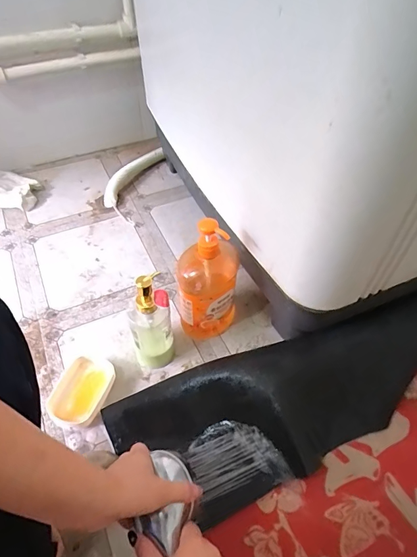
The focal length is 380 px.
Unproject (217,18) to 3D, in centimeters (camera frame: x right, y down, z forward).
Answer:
(2.4, -69.1, 100.9)

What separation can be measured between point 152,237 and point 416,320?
62.2cm

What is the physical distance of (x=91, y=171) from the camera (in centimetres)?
114.3

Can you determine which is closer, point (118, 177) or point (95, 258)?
point (95, 258)

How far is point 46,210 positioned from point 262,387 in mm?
770

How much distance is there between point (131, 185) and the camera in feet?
3.579

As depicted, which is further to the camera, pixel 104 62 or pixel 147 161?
pixel 147 161

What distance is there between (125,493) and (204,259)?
386mm

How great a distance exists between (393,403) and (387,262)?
0.280m

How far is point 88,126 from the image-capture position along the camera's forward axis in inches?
45.23

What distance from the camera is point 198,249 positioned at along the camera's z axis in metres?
0.646

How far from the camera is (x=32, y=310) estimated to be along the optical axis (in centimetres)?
81.0

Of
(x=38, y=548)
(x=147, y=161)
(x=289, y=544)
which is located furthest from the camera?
(x=147, y=161)

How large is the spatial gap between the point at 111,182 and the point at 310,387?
0.755 m

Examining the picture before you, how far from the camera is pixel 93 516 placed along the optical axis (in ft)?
1.066

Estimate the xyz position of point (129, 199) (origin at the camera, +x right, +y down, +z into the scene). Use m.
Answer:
(-0.218, -0.216, 1.044)

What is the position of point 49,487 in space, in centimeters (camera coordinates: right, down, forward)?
(-12.5, 16.4, 29.8)

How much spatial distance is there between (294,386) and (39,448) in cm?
43.7

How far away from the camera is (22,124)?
1042 mm

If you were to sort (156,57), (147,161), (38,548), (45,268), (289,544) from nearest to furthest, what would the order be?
(38,548) < (289,544) < (45,268) < (156,57) < (147,161)

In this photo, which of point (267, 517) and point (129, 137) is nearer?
point (267, 517)

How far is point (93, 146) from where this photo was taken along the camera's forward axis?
1180 millimetres

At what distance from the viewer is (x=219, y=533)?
55.3 centimetres
